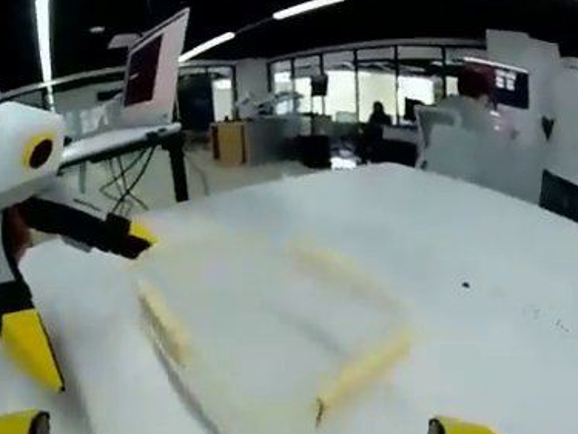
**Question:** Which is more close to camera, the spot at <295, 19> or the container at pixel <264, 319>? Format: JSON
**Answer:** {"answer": "container at pixel <264, 319>"}

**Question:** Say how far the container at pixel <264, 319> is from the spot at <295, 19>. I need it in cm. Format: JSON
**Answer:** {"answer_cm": 586.6}

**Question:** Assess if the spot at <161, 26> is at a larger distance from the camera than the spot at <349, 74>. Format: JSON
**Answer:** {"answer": false}

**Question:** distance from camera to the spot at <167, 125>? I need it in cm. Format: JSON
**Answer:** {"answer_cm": 55.6}

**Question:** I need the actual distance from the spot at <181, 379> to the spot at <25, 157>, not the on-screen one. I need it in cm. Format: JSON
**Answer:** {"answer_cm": 18.7}

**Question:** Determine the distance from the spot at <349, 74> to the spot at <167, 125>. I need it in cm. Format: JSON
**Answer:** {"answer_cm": 529.9}

